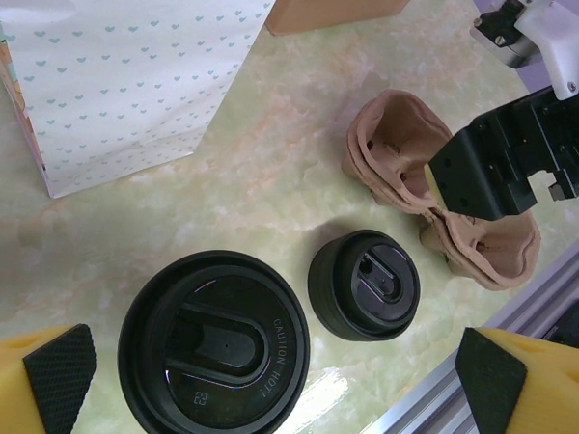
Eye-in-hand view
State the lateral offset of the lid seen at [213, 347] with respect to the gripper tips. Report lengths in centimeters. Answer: left by 2.5
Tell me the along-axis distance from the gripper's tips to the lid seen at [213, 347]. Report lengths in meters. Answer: 0.039
